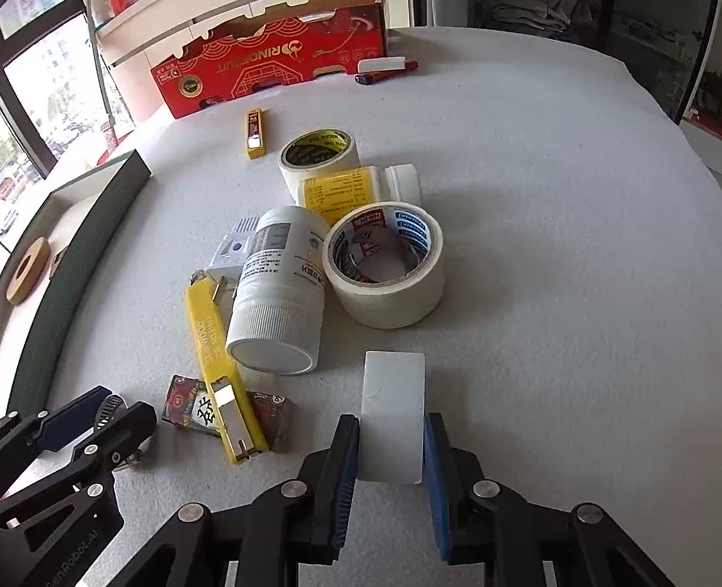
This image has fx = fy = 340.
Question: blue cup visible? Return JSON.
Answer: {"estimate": false}

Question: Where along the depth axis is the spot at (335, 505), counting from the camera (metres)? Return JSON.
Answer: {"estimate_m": 0.071}

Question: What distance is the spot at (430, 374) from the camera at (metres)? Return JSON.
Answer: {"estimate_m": 0.140}

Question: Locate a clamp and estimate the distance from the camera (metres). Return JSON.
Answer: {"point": [111, 404], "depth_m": 0.140}

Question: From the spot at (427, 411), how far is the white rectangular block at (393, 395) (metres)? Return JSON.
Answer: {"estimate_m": 0.022}

